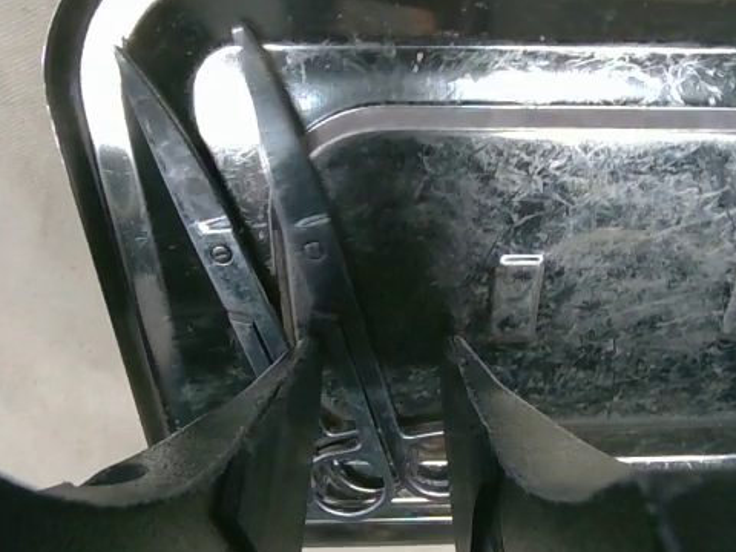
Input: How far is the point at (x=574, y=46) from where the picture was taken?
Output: About 111 mm
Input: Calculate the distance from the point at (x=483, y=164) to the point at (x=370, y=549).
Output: About 138 mm
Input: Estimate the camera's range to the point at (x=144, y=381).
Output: About 158 mm
